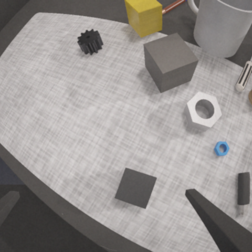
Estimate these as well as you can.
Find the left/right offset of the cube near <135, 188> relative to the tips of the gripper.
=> Right by 3.1 cm
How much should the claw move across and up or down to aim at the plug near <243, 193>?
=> Right by 15.9 cm, then down by 4.1 cm
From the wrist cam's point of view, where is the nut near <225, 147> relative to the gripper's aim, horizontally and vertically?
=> Right by 14.4 cm, then up by 0.4 cm
